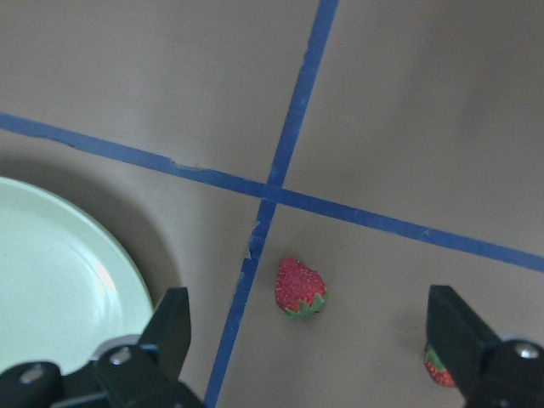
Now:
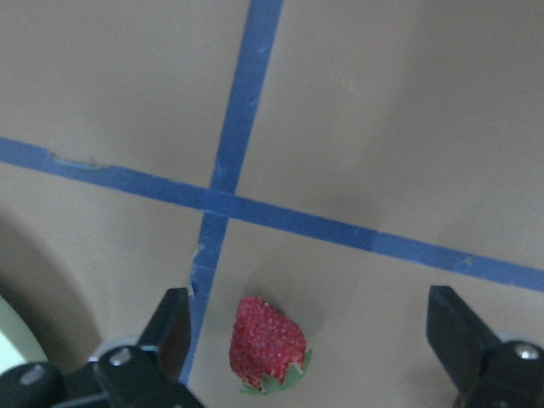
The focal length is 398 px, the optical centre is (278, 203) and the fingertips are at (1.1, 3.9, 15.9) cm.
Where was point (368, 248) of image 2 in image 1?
[363, 224]
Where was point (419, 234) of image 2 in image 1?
[395, 214]
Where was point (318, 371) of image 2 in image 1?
[331, 314]
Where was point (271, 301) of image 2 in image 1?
[301, 260]
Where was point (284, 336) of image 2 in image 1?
[311, 277]
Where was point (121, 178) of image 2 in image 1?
[213, 177]
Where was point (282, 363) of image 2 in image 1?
[311, 293]
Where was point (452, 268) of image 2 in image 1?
[417, 237]
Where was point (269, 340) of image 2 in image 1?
[302, 279]
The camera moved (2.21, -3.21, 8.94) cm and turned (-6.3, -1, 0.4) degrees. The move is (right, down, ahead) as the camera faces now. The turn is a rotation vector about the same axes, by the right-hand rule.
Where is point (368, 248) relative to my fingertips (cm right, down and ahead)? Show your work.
Match in image 1: (363, 224)
Lens distortion: small
With the camera's turn undone = (363, 224) rotated by (6.3, 1, -0.4) degrees = (370, 180)
Shift in y = 180 - 248 = -68 px
Pixels from centre = 180 - 203 = -23 px
Depth = (focal length * move down - pixels from centre * move ahead) / shift = (398 * (-3.21) - (-23) * 8.94) / (-68) = (-1277.58 - (-205.62)) / (-68) = -1071.96 / (-68) = 15.8 cm
Right of the camera = (x - centre x) * depth / focal length = (368 - 278) * 15.8 / 398 = 3.6 cm
Down from the camera = (y - centre y) * depth / focal length = (248 - 203) * 15.8 / 398 = 1.8 cm
Offset = (right, down, depth) - fingertips = (3.6, 1.8, 15.8) - (1.1, 3.9, 15.9) = (2.5, -2.1, -0.1) cm
If I closed now, would that point be between the fingertips? no
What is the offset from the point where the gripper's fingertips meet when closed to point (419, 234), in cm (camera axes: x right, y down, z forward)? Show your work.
Match in image 1: (395, 214)
Lens distortion: small
With the camera's turn undone = (395, 214) rotated by (6.3, 1, -0.4) degrees = (403, 169)
Shift in y = 169 - 234 = -65 px
Pixels from centre = 169 - 203 = -34 px
Depth = (focal length * move down - pixels from centre * move ahead) / shift = (398 * (-3.21) - (-34) * 8.94) / (-65) = (-1277.58 - (-303.96)) / (-65) = -973.62 / (-65) = 15.0 cm
Right of the camera = (x - centre x) * depth / focal length = (419 - 278) * 15.0 / 398 = 5.3 cm
Down from the camera = (y - centre y) * depth / focal length = (234 - 203) * 15.0 / 398 = 1.2 cm
Offset = (right, down, depth) - fingertips = (5.3, 1.2, 15.0) - (1.1, 3.9, 15.9) = (4.2, -2.7, -0.9) cm
If I closed now, would that point be between the fingertips? no
